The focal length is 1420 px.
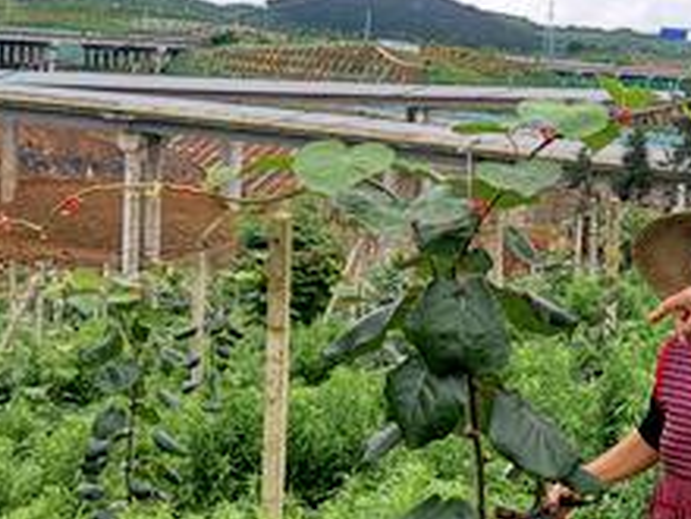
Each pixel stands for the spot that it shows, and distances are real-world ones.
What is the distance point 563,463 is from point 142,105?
30584 millimetres

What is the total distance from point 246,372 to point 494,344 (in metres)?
5.94

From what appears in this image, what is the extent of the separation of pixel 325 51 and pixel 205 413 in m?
64.2

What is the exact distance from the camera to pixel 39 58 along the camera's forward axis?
199ft

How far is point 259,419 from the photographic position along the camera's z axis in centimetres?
609

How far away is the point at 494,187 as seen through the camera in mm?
1619

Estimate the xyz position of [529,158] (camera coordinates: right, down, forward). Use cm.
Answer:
(22, -12, 170)

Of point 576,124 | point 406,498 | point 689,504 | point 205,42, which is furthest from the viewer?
point 205,42

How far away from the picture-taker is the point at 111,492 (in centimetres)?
501

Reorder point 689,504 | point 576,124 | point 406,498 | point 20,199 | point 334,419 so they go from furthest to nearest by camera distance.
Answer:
1. point 20,199
2. point 334,419
3. point 406,498
4. point 689,504
5. point 576,124

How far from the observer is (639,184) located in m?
21.1

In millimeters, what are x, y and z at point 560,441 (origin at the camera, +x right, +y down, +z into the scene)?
(266, 227, 1750)

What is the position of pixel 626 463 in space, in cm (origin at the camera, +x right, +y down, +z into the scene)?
(49, 36, 244)

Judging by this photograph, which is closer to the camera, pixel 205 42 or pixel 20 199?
pixel 20 199

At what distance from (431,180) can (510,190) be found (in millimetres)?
137

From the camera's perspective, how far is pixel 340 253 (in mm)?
11776

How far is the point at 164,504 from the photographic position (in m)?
4.81

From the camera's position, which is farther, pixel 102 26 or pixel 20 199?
pixel 102 26

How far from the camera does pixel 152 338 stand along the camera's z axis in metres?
5.04

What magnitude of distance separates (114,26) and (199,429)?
71.3 meters

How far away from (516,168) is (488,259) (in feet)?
0.42

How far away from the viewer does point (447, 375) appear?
1.71 metres

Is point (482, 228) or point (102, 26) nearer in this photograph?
point (482, 228)
